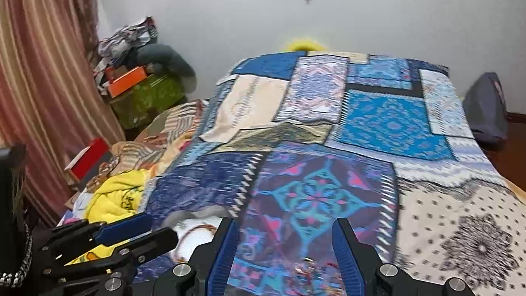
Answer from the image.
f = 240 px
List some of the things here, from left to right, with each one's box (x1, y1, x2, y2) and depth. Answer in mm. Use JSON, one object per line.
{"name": "red box", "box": [64, 138, 109, 182], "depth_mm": 911}
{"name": "orange box", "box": [108, 67, 147, 98], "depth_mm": 1272}
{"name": "yellow round object", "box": [286, 39, 325, 52], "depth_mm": 1336}

